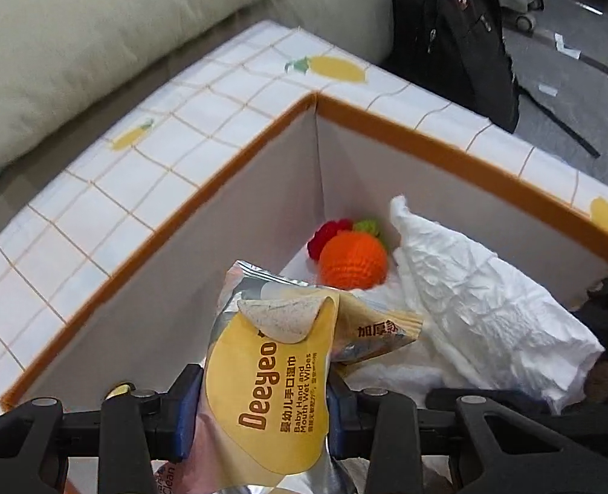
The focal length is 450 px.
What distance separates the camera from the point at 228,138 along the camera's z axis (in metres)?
0.372

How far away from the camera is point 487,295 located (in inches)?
5.88

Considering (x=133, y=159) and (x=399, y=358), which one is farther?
(x=133, y=159)

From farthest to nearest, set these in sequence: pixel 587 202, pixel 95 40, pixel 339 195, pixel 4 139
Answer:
pixel 95 40, pixel 4 139, pixel 587 202, pixel 339 195

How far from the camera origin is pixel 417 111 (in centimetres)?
37.8

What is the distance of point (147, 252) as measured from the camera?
17.9cm

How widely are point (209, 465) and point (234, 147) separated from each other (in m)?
0.295

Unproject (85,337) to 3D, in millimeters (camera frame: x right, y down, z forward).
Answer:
(-90, 37, 168)

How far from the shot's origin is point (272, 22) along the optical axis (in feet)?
1.675

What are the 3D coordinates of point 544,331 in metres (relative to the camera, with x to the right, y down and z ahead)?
(0.081, 0.027, 0.134)

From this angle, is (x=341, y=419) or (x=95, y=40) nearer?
(x=341, y=419)

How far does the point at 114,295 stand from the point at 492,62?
80.5cm

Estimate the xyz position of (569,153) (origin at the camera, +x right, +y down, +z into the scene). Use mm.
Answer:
(587, -209, 855)

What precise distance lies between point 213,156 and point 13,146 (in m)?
0.192

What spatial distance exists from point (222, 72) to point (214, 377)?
381 mm

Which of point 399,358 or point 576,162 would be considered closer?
point 399,358

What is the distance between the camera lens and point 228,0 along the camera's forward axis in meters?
0.457

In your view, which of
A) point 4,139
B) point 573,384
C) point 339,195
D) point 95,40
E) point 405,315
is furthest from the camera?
point 95,40

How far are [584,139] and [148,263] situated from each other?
3.375ft

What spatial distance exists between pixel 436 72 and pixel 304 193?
0.578 metres

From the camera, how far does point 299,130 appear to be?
231mm

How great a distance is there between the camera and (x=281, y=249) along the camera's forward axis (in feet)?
0.921

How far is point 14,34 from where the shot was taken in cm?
36.1
